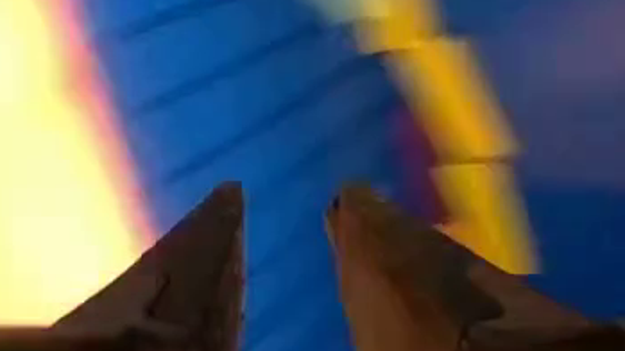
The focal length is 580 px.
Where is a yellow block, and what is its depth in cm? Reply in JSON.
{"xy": [439, 76], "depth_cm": 34.5}
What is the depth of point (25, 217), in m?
0.240
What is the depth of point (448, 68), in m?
0.339
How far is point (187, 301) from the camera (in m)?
0.062
